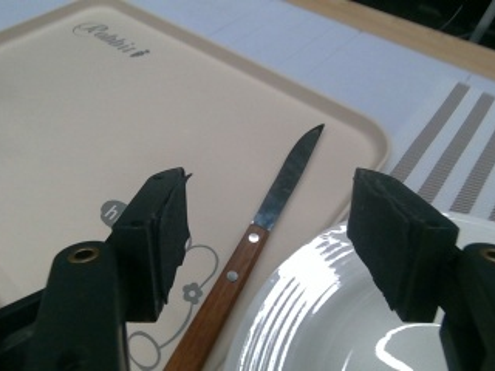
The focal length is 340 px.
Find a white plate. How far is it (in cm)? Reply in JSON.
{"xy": [320, 325], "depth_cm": 15.4}
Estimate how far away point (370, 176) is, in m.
0.095
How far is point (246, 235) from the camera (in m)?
0.201
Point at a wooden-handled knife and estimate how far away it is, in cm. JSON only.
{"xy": [209, 314], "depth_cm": 17.1}
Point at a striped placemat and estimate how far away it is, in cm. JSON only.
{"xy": [480, 158], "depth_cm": 25.0}
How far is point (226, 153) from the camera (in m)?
0.250
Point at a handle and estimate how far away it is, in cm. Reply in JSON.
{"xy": [223, 294], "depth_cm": 17.7}
